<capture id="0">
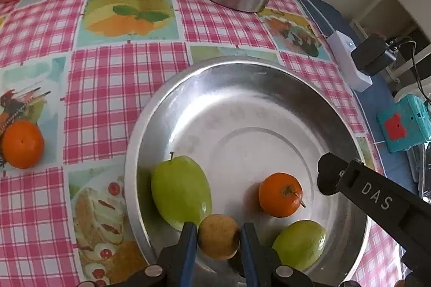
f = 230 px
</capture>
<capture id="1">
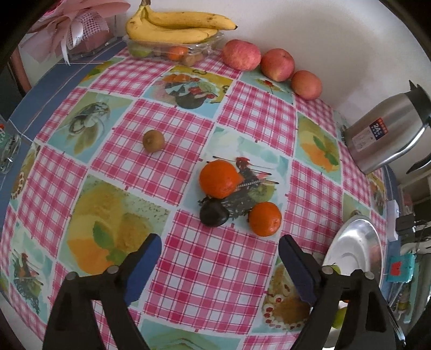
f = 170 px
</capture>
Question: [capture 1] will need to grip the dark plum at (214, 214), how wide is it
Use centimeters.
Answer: 2.6 centimeters.

